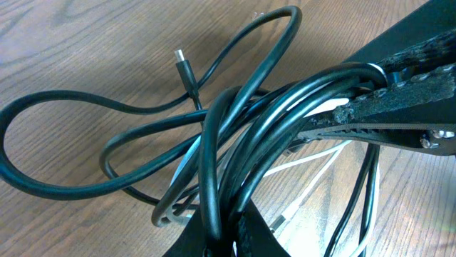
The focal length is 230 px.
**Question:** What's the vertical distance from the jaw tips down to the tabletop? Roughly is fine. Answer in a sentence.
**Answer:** The tips are 18 cm up.

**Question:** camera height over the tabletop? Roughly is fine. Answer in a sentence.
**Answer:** The camera is at 28 cm.

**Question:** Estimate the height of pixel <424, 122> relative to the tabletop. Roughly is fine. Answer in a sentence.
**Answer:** Its height is 22 cm.

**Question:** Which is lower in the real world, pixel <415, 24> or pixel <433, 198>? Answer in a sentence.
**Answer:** It's pixel <433, 198>.

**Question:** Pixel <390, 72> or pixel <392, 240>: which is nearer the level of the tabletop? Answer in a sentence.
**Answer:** Pixel <392, 240> is lower.

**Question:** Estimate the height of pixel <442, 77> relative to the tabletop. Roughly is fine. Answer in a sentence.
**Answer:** Its height is 23 cm.

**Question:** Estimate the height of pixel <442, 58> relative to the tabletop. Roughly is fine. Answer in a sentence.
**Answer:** Its height is 22 cm.

